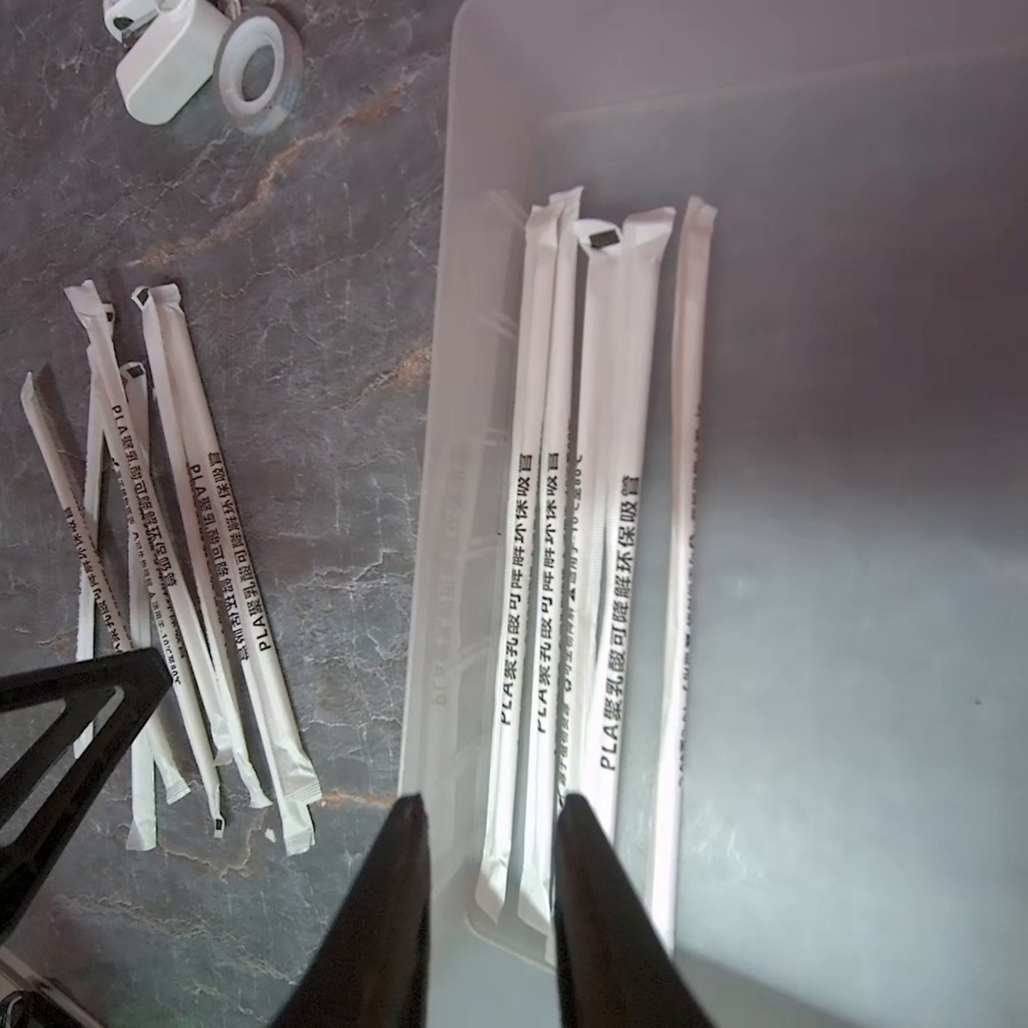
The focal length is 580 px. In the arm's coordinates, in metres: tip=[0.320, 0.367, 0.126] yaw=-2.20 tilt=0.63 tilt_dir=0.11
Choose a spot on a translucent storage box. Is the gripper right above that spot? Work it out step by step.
Translucent storage box: at (1006, 537)
Where the gripper would land: (629, 670)
Offset right in the picture ≈ 0.096 m
Offset up in the picture ≈ 0.043 m
Picture right, in the arm's axes = (cos(yaw), sin(yaw)) = (cos(-2.20), sin(-2.20)) = (-0.589, -0.808)
Picture up, in the arm's axes = (-sin(yaw), cos(yaw)) = (0.808, -0.589)
Move = offset right × picture right + offset up × picture up = 0.096 × (-0.589, -0.808) + 0.043 × (0.808, -0.589) = (-0.022, -0.103) m
Target = tip + move = (0.320, 0.367) + (-0.022, -0.103) = (0.298, 0.264) m
Distance to move = √((-0.022)² + (-0.103)²) = 0.105 m
Lined up (within 0.02 m)? 0.105 ≥ 0.02, so no
